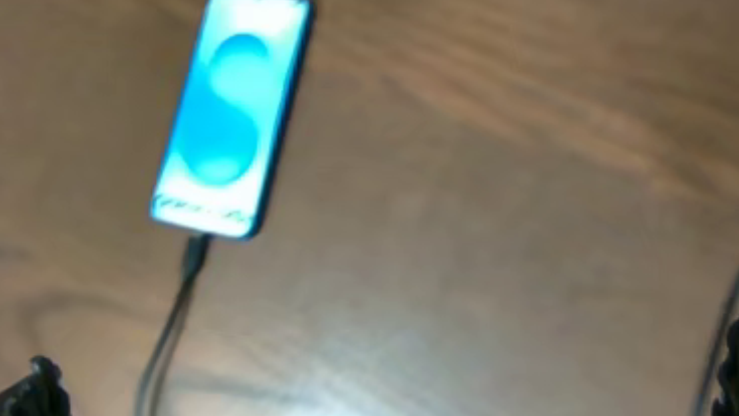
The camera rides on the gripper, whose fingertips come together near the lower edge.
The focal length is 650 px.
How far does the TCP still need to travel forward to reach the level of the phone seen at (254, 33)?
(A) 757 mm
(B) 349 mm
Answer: B
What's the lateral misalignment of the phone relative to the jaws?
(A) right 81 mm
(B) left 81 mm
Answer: B
